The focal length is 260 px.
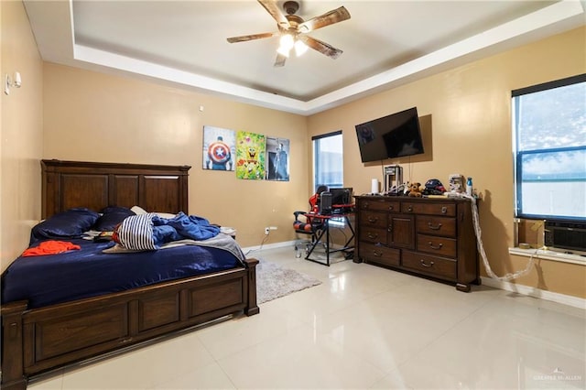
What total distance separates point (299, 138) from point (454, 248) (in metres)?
3.64

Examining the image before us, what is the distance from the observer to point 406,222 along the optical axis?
3.49 m

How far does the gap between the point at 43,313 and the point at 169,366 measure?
0.85 m

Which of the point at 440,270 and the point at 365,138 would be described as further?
the point at 365,138

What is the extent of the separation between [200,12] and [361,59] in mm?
2132

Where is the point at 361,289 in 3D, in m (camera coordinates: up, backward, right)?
(-1.10, -3.04, 0.79)

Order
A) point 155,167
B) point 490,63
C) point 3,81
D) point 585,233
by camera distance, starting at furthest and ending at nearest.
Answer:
point 155,167 > point 490,63 > point 585,233 > point 3,81

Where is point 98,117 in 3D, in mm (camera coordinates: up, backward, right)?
(1044, -3529, -2625)

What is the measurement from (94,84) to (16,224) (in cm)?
230

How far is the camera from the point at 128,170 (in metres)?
3.65

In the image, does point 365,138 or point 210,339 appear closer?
point 210,339

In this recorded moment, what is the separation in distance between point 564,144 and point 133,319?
4.32 m

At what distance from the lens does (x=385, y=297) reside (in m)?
2.81

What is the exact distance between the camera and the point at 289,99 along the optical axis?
16.8 feet

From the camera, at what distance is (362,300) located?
2.74 m

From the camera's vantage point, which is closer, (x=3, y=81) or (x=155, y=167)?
(x=3, y=81)

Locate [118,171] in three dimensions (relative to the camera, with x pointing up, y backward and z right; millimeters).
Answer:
(320, -3580, -2387)

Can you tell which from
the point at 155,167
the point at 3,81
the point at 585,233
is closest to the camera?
the point at 3,81

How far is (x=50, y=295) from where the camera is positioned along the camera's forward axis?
1692 mm

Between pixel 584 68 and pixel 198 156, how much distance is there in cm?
479

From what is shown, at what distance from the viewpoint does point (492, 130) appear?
3.13m

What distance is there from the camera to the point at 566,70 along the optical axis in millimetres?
2635

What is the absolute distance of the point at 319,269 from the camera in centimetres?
379
